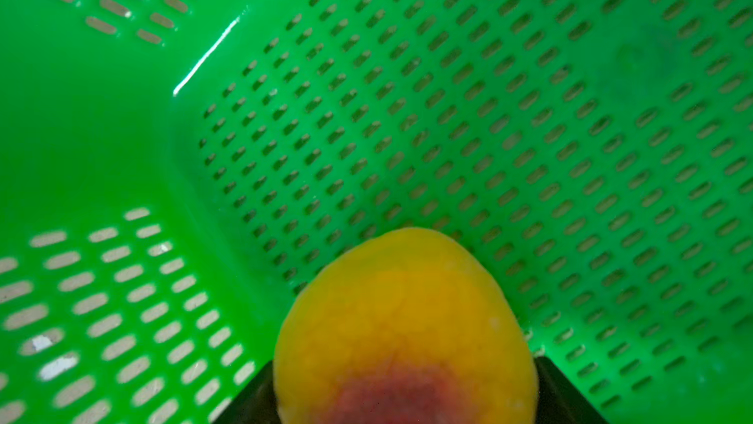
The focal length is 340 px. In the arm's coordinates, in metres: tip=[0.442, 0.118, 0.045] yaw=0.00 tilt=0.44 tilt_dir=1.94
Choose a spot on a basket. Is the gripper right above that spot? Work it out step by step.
Basket: at (236, 79)
Going straight down, the gripper lands at: (408, 378)
Error right in the picture ~ -0.072 m
Error up in the picture ~ 0.086 m
Picture right, in the arm's axes = (cos(yaw), sin(yaw)) = (cos(0.00), sin(0.00)) = (1.000, 0.000)
Picture up, in the arm's axes = (-sin(yaw), cos(yaw)) = (0.000, 1.000)
Move = error right * picture right + error up * picture up = -0.072 * (1.000, 0.000) + 0.086 * (0.000, 1.000) = (-0.072, 0.086) m
Goal = tip + move = (0.442, 0.118) + (-0.072, 0.086) = (0.370, 0.204) m
Distance to move = sqrt((-0.072)**2 + 0.086**2) = 0.112 m
Lined up (within 0.02 m)? 0.112 >= 0.02, so no
